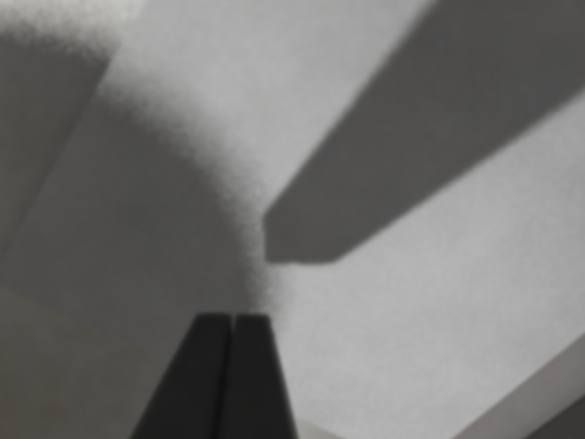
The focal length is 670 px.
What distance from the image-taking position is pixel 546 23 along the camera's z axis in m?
0.084

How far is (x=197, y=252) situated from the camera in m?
0.108

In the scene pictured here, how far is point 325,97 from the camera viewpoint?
9.1 cm

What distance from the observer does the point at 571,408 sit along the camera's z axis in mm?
132

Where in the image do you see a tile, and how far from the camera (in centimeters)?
[377, 144], 9.5 centimeters

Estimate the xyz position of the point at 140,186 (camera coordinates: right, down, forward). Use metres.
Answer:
(-0.023, -0.005, 0.101)

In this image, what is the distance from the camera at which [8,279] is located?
0.368 feet

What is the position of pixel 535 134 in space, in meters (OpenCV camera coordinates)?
(0.034, -0.012, 0.094)

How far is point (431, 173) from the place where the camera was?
0.098 m

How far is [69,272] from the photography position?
111 millimetres

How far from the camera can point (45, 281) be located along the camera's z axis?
0.112 metres

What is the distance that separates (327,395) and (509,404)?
3.6 centimetres
